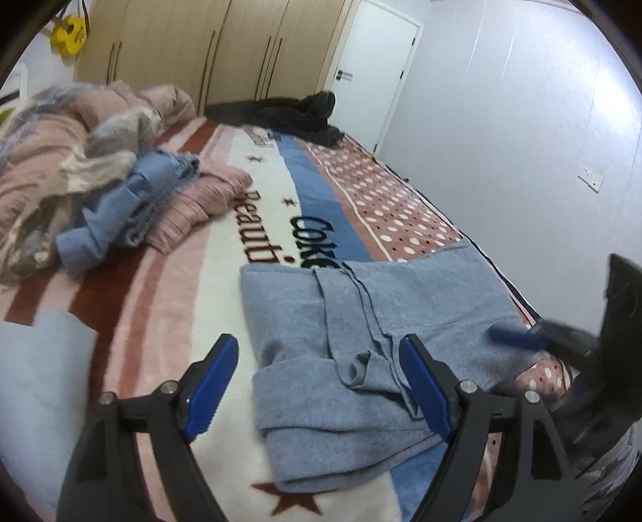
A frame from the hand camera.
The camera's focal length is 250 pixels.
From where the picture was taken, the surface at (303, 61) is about 1.34 m away.
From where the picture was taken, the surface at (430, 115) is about 1.82 m away.
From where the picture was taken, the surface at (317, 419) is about 0.12 m away.
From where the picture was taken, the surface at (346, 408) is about 0.13 m away.
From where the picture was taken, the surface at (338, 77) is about 1.91 m away.
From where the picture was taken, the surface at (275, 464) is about 0.10 m away.
